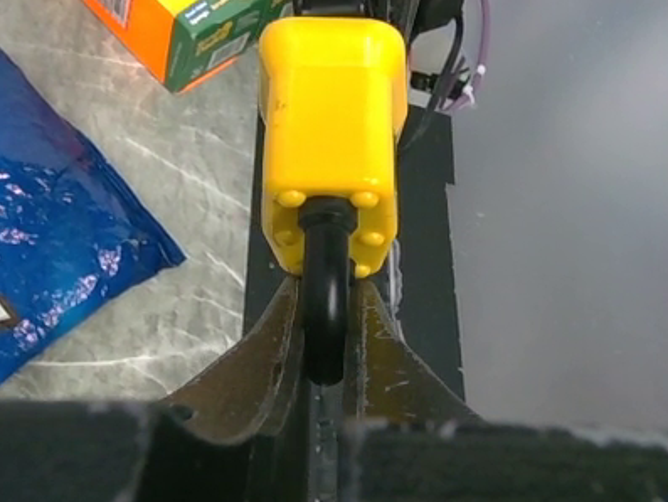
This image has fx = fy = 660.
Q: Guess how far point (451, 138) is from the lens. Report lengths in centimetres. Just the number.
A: 53.7
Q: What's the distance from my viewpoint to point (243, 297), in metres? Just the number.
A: 0.423
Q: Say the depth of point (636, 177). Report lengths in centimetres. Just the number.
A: 61.3
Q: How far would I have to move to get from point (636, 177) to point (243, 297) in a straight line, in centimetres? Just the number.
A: 40.8
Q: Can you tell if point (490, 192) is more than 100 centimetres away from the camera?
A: nope
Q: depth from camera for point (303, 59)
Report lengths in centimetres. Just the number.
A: 11.6
